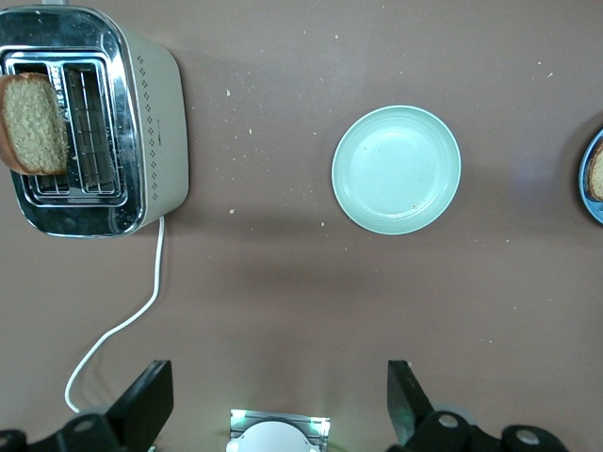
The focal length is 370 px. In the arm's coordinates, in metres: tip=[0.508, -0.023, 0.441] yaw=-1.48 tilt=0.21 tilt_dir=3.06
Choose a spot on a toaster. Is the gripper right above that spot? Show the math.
Toaster: at (114, 79)
Going straight down, the gripper lands at: (307, 189)
Gap right in the image ≈ -0.197 m
Gap up in the image ≈ 0.153 m
Image right, in the arm's axes = (cos(yaw), sin(yaw)) = (cos(-1.48), sin(-1.48)) = (0.091, -0.996)
Image up, in the arm's axes = (-sin(yaw), cos(yaw)) = (0.996, 0.091)
Move = gap right · image right + gap up · image up = -0.197 · (0.091, -0.996) + 0.153 · (0.996, 0.091) = (0.134, 0.210) m
New position = tip + move = (0.508, -0.023) + (0.134, 0.210) = (0.642, 0.187) m
Distance to move = √(0.134² + 0.210²) = 0.249 m
Lined up (within 0.02 m)? 0.249 ≥ 0.02, so no
